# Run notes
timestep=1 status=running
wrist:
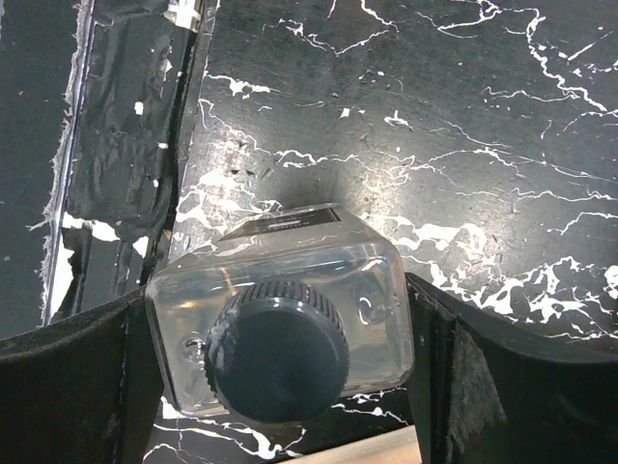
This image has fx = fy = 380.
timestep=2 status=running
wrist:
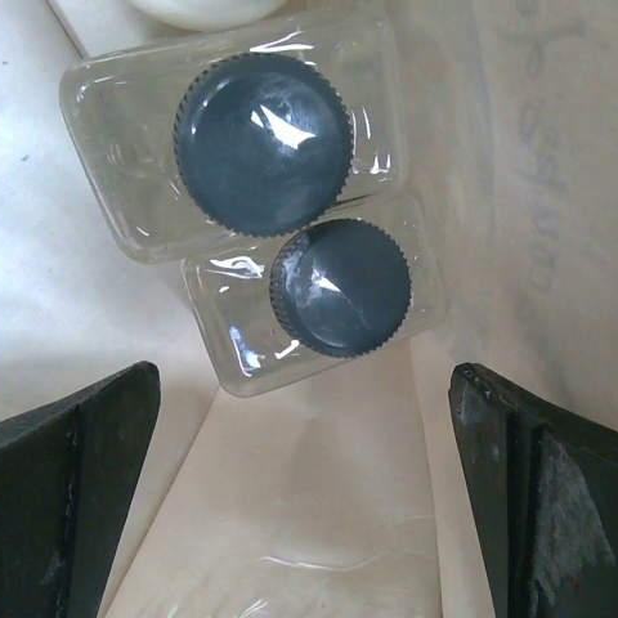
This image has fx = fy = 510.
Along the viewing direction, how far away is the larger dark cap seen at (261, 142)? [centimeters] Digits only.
9.9

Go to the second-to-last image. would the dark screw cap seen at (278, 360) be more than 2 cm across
Yes.

